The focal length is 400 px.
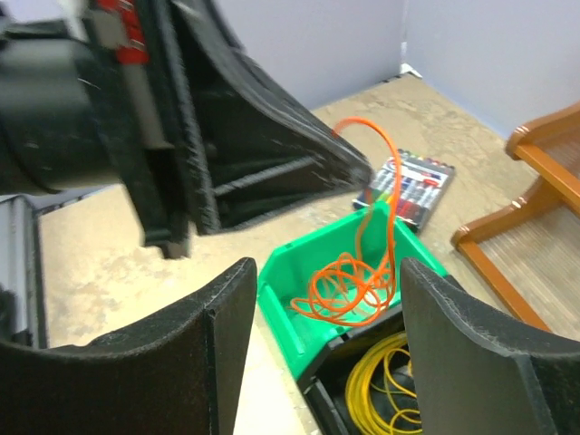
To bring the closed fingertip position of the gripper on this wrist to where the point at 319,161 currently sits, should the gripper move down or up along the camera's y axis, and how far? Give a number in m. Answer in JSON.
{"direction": "up", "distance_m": 0.042}

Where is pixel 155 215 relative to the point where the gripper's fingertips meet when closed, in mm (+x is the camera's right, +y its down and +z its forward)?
(-63, -18, 0)

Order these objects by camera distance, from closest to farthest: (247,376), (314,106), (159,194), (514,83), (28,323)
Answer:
(159,194), (247,376), (28,323), (514,83), (314,106)

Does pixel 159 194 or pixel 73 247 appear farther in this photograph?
pixel 73 247

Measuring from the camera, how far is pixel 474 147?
0.61m

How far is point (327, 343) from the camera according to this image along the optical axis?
353mm

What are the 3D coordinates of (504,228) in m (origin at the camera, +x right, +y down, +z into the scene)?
(0.278, 0.015, 0.483)

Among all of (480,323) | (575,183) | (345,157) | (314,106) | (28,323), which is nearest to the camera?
(480,323)

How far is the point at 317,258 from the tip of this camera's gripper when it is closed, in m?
0.31

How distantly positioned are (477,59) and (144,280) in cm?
60.3

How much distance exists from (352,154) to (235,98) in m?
0.06

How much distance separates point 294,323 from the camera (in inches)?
17.94

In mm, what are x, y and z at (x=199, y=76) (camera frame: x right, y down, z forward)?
(-30, -47, 136)

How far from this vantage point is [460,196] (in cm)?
54.3

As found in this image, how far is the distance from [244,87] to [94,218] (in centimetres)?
56.3

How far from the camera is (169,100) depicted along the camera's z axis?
0.12 m

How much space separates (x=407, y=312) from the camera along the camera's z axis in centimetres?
13.1

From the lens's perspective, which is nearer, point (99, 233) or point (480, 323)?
point (480, 323)

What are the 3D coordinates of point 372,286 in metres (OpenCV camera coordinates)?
(0.098, 0.081, 0.453)

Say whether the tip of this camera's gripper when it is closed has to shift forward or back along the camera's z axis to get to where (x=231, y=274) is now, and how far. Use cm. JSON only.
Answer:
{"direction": "back", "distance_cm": 2.4}

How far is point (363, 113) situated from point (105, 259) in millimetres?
478

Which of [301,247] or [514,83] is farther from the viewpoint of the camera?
[514,83]

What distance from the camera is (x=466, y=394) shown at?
73mm

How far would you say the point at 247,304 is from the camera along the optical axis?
0.434 ft

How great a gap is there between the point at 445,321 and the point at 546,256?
466 mm

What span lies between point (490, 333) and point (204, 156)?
11.5 centimetres

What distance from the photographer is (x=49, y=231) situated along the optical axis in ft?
2.04
